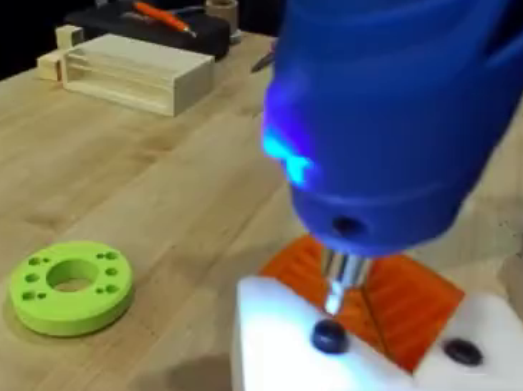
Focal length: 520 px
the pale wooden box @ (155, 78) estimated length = 8 in.
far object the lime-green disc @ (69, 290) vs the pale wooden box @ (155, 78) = The pale wooden box.
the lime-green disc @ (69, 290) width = 3 in.
